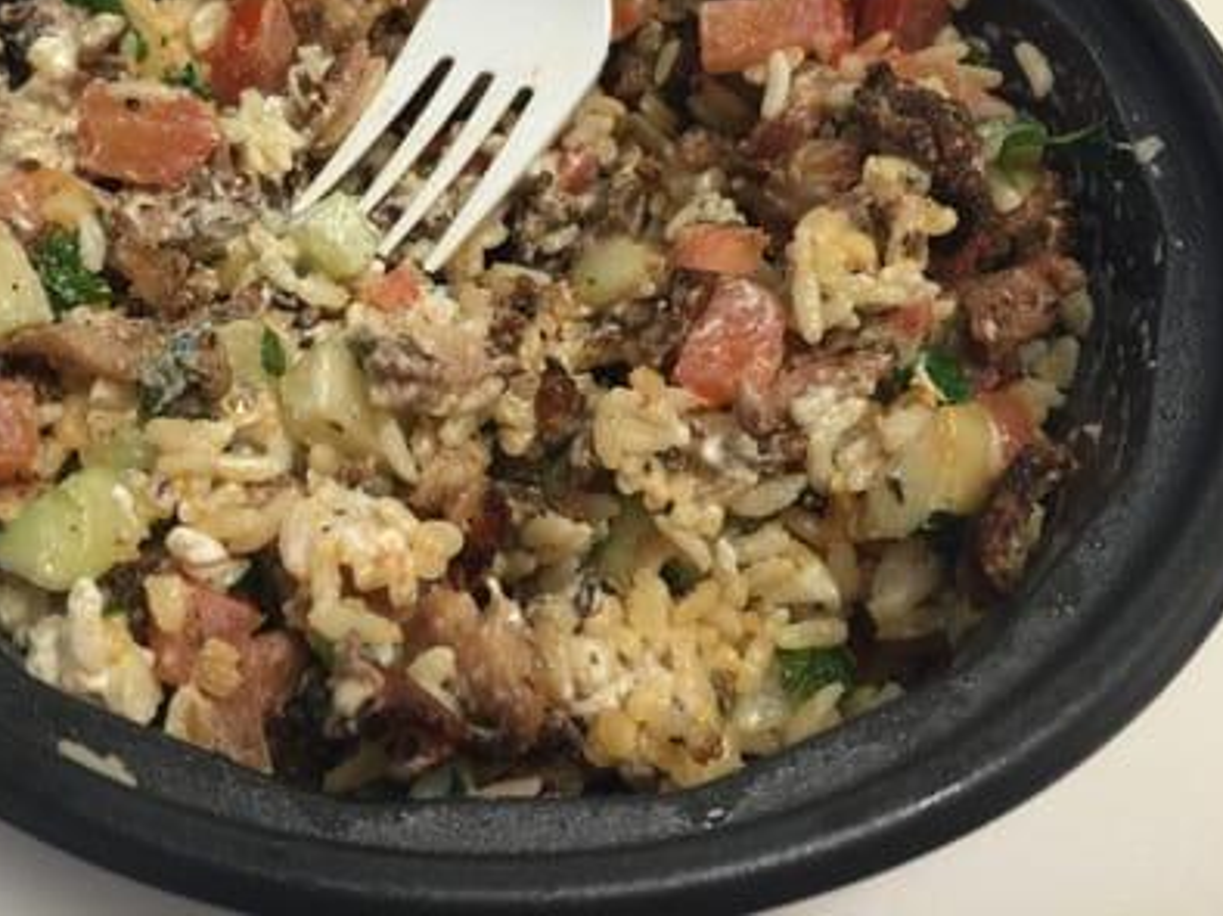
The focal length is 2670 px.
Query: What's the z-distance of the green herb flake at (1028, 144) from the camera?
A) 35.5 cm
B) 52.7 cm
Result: A
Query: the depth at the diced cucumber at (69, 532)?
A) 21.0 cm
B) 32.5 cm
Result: B
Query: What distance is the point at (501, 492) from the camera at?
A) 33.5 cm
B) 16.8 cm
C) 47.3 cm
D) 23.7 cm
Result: A
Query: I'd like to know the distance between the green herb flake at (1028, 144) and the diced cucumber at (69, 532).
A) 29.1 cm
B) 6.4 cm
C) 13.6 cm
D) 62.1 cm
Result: C
